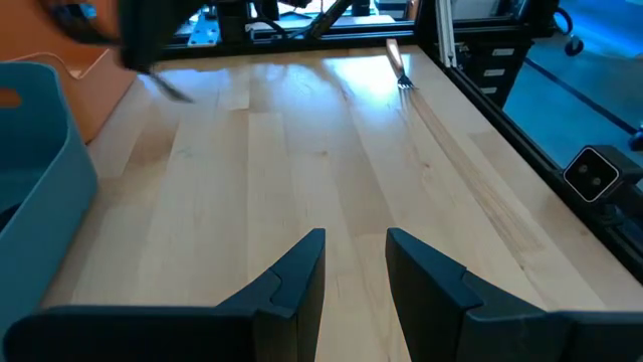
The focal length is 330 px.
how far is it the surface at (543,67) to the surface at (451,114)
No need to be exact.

255 cm

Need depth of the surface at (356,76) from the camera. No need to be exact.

54 cm

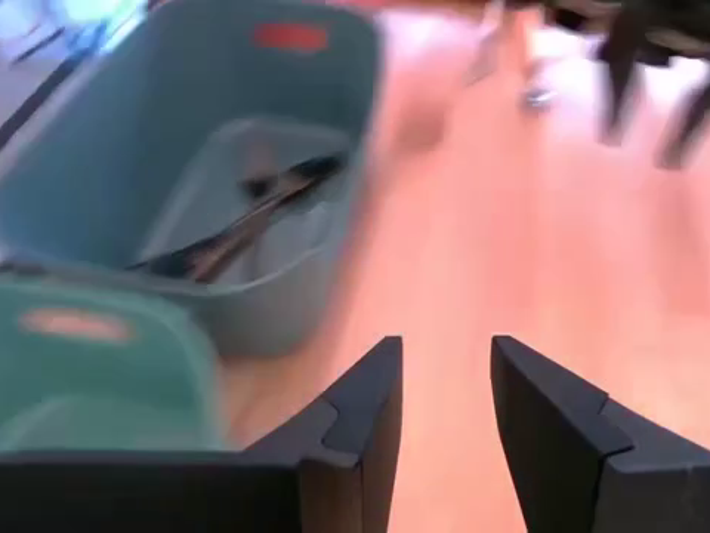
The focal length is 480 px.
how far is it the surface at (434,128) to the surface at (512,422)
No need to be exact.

42 cm

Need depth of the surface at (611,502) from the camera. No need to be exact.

5 cm

